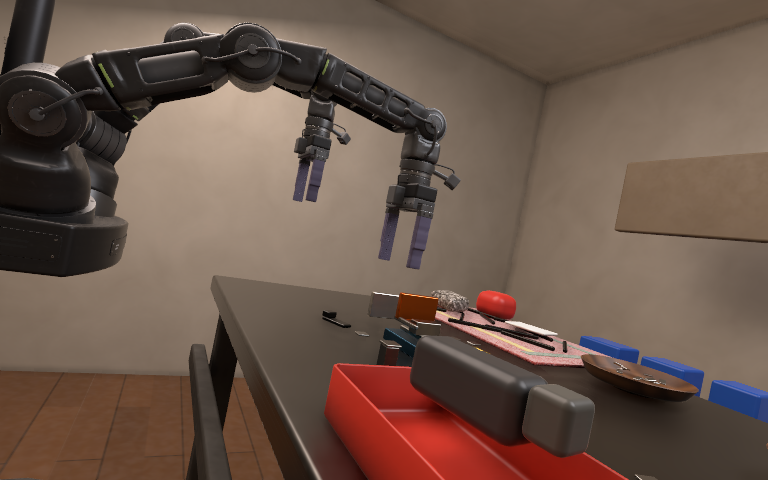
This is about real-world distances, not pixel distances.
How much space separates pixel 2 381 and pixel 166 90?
2180 mm

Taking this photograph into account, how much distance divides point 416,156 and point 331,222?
2028 millimetres

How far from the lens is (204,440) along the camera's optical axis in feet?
2.567

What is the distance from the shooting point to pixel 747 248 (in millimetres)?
2103

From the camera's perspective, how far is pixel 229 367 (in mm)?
1244

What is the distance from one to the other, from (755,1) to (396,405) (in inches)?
110.35

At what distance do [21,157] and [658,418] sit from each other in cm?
108.8

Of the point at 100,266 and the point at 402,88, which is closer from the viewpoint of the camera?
the point at 100,266

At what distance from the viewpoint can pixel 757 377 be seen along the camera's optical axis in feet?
6.495

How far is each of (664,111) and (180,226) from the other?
2978 millimetres

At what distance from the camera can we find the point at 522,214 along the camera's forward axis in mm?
3494

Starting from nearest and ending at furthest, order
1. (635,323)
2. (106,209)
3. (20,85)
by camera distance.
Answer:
1. (20,85)
2. (106,209)
3. (635,323)

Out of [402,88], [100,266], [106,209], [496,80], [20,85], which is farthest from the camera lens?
[496,80]

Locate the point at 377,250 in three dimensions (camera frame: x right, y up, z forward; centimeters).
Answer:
(-4.6, -7.4, 294.8)

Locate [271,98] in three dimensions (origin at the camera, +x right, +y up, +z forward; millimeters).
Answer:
(-679, 854, 2541)

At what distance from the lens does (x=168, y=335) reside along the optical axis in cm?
240.6

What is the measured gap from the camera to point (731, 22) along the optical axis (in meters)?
2.294

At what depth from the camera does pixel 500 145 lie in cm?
334.8

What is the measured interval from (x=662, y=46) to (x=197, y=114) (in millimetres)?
2857

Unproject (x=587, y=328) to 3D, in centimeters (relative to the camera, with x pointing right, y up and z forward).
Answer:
(134.9, -58.7, 279.1)

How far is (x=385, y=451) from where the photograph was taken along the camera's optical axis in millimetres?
348

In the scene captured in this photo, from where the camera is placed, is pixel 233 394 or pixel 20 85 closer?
pixel 20 85
